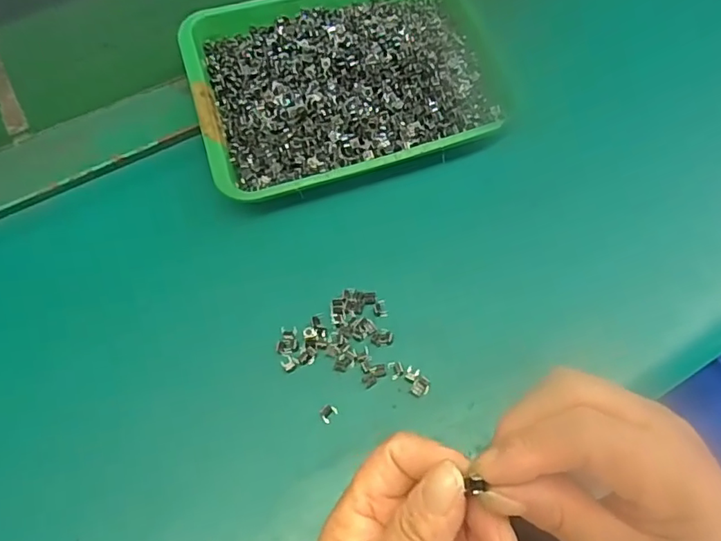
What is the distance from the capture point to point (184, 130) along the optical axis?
0.39 m

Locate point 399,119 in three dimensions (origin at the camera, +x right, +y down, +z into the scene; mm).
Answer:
(26, -101, 358)

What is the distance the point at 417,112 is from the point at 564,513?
25.6 cm

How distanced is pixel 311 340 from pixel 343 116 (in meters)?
0.15

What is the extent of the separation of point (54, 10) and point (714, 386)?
97.5cm

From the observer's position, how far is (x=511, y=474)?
19.5 centimetres

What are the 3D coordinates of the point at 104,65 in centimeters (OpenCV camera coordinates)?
(-21.5, -17.2, 45.8)

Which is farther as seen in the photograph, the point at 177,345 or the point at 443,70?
the point at 177,345

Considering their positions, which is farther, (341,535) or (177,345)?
(177,345)

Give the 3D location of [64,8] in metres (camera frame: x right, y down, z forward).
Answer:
(-0.255, -0.226, 0.469)

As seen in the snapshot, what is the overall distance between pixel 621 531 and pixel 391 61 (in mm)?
305

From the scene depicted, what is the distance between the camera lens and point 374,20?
1.282 ft

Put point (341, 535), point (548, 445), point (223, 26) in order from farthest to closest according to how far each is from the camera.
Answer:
point (223, 26) → point (341, 535) → point (548, 445)

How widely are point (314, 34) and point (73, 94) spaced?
0.20 metres

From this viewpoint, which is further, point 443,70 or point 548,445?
point 443,70

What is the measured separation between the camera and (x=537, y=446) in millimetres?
191

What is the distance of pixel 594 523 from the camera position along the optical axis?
7.59 inches

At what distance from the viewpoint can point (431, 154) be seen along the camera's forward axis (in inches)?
13.73

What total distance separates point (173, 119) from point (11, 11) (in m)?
0.20

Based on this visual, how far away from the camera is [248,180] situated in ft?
1.15

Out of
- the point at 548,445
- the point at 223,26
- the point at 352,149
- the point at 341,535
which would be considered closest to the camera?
the point at 548,445

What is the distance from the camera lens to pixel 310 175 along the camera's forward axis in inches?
13.43

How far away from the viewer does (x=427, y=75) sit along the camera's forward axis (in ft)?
1.21
